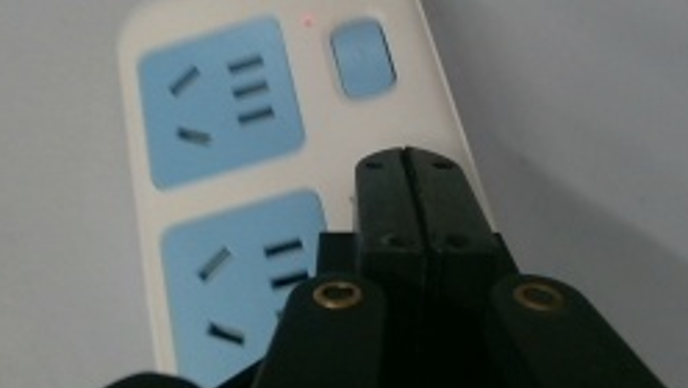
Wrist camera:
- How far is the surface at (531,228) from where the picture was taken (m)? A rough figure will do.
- It's 0.14 m away.
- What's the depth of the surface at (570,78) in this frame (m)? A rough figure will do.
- 0.15 m or so.
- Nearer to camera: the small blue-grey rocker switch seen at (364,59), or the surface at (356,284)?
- Pretty sure it's the surface at (356,284).
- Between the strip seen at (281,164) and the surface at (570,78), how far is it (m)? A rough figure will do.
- 0.08 m or so.
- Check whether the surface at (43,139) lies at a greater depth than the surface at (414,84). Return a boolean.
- true
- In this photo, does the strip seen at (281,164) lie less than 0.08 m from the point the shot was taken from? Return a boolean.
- false
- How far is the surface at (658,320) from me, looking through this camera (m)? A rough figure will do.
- 0.13 m.
